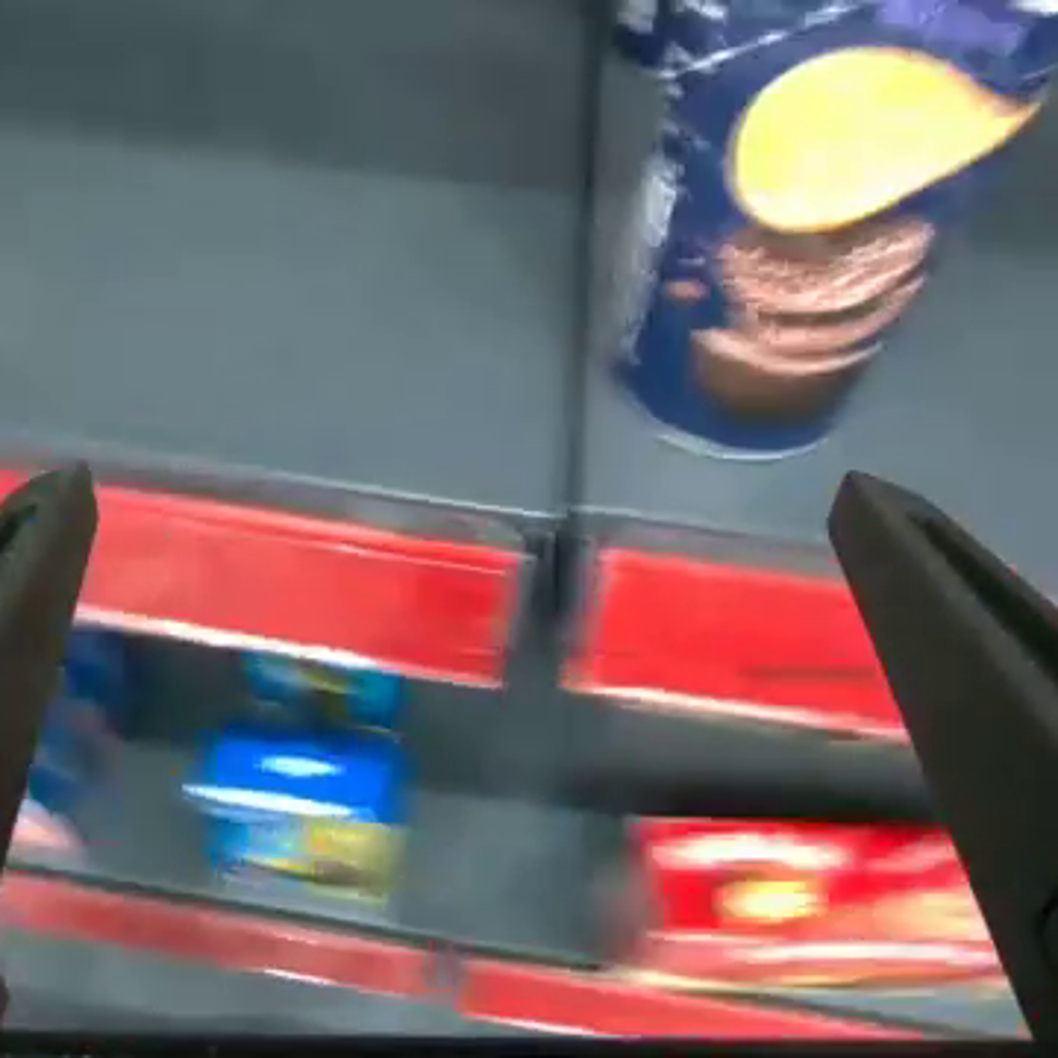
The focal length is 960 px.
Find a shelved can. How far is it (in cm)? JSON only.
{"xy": [847, 101], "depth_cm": 18.9}
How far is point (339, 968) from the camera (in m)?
0.578
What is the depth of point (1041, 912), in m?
0.084
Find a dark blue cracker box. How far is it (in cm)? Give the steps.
Location: (298, 792)
Edges: (185, 795), (401, 821)
Size in pixels = sqrt((401 - 185)^2 + (821 - 795)^2) = 218 px
True size ≈ 11.0 cm
Distance from the camera = focal length * true size / size in pixels = 960 * 11.0 / 218 = 48.4 cm
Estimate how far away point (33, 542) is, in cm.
10.5
